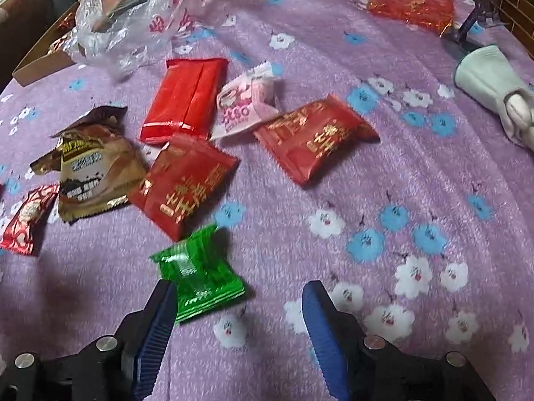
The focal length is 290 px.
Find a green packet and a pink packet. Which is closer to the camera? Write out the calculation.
Green packet: at (199, 275), depth ~ 15.2 cm
Pink packet: at (245, 105), depth ~ 19.5 cm
Comparison: 15.2 < 19.5
Closer: green packet
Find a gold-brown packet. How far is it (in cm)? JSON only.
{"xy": [92, 172], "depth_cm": 19.3}
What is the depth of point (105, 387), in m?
0.06
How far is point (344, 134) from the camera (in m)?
0.17
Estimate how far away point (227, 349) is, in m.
0.14
